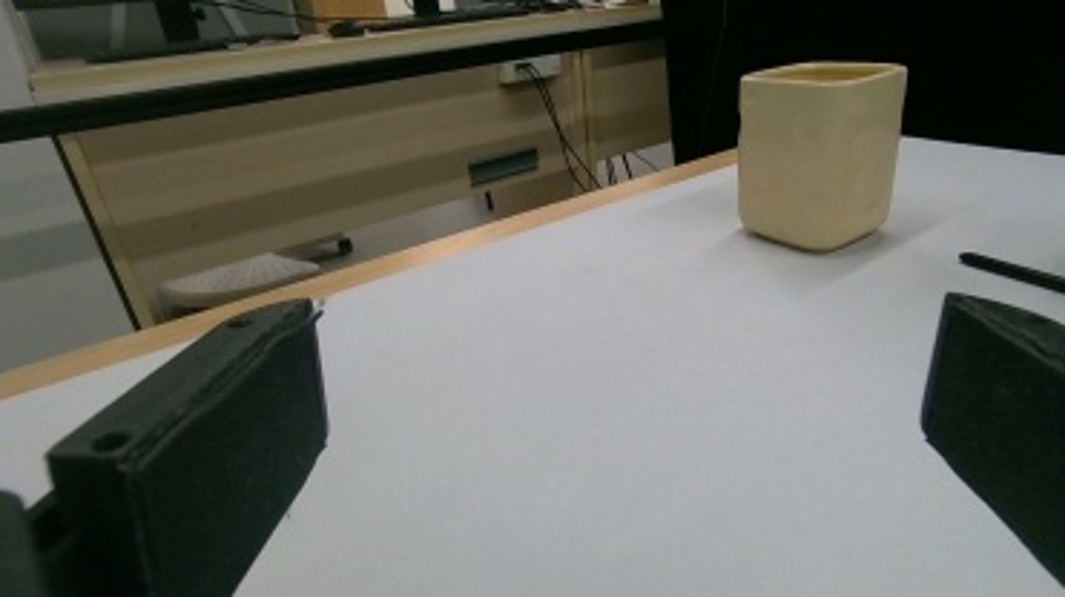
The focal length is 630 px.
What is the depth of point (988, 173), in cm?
52.2
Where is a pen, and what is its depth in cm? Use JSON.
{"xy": [1060, 285], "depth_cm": 33.4}
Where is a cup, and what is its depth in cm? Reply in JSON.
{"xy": [822, 110], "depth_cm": 36.5}
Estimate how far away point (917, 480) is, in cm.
22.1
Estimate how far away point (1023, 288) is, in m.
0.342
